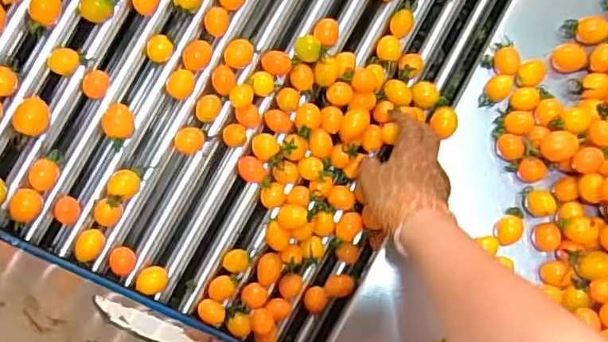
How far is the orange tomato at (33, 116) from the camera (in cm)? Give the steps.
Opposite edges: (32, 95), (32, 137)
Physical span ~ 3.5 cm
Span in the image = 137 - 95 = 42 px
Focal length ~ 580 px
Distance = focal length * physical span / span in the image = 580 * 3.5 / 42 = 48.3 cm
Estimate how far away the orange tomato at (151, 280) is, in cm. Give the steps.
Opposite edges: (135, 280), (168, 280)
Physical span ~ 3.1 cm
Span in the image = 168 - 135 = 33 px
Distance = focal length * physical span / span in the image = 580 * 3.1 / 33 = 54.5 cm
